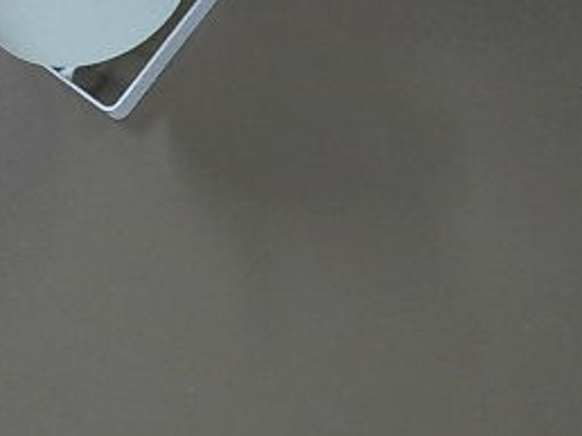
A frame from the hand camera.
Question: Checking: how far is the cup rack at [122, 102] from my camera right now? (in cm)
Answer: 42.3 cm

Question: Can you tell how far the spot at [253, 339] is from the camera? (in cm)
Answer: 41.2 cm

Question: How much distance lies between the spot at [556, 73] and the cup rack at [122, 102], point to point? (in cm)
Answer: 17.4 cm

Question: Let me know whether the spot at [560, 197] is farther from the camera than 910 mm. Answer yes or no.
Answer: no

